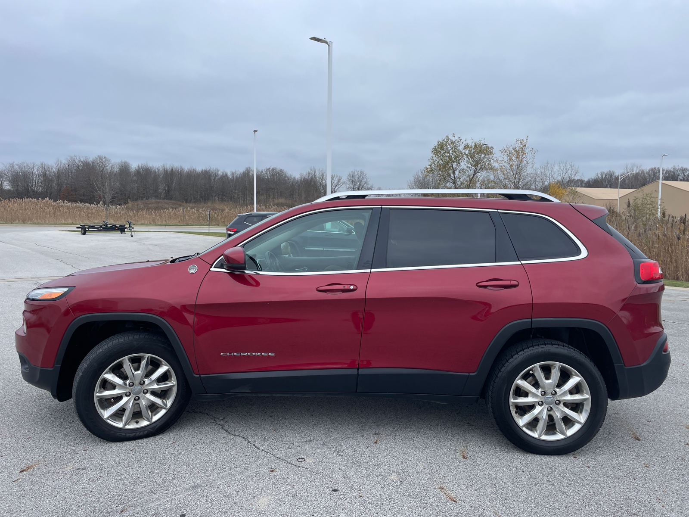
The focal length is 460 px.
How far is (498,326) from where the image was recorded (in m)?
3.14

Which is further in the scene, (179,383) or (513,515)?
(179,383)

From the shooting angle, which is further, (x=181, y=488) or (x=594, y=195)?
(x=594, y=195)

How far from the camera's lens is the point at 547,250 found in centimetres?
328

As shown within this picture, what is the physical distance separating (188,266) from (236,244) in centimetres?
37

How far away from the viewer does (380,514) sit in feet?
8.22

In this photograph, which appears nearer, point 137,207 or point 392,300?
point 392,300

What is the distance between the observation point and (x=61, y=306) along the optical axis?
327cm

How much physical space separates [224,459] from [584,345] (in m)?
2.69

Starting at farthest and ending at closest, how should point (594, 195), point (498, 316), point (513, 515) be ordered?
point (594, 195), point (498, 316), point (513, 515)

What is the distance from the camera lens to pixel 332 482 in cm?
281

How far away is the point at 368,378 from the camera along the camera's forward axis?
3217 millimetres

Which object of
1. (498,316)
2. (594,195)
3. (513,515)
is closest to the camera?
(513,515)

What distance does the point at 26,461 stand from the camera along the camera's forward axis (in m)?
3.03

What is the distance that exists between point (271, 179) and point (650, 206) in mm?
57257

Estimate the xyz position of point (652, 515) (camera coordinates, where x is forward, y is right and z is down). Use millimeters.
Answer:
(2504, 1672, 1392)

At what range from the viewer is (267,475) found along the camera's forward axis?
2881 millimetres

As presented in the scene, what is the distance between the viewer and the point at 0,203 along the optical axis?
41.6 m

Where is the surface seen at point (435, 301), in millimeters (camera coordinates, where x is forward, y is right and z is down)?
(3150, 619, 293)

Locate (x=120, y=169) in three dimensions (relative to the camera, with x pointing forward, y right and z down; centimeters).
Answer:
(7975, -3867, -1545)

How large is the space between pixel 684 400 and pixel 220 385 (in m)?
4.06

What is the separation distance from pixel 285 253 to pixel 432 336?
4.08 feet

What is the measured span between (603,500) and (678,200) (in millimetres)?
63952
